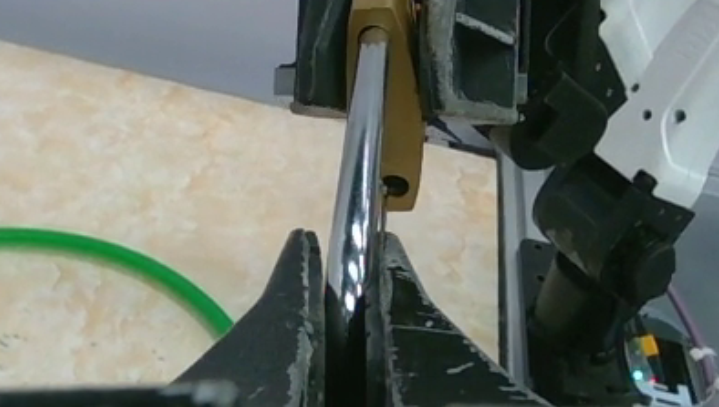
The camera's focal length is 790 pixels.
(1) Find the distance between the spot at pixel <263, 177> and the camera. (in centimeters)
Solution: ~67.0cm
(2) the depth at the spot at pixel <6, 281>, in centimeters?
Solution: ~52.0cm
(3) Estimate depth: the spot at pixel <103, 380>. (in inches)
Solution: ~18.6in
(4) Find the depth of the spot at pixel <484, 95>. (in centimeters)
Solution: ~19.8cm
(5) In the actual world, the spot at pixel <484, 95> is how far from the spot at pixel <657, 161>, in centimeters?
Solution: ~29.5cm
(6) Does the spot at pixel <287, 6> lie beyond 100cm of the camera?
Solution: no
